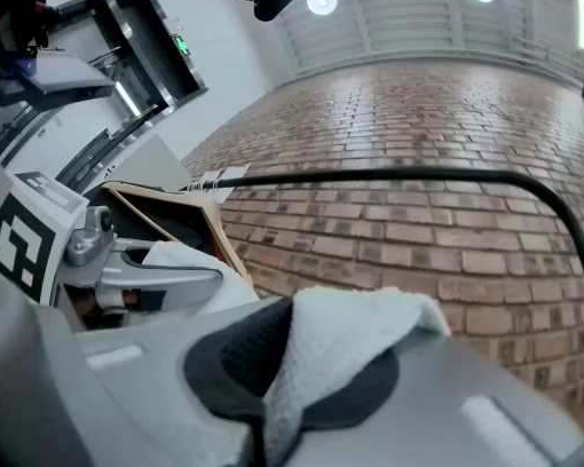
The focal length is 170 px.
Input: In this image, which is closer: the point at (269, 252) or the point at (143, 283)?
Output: the point at (143, 283)
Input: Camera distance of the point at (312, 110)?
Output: 1169 millimeters
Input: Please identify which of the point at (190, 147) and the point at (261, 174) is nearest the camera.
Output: the point at (261, 174)
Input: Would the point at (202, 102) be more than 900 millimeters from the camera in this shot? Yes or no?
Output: yes
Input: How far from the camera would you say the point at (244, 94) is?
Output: 2425 millimeters
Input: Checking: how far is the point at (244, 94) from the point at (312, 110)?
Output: 2173 millimeters
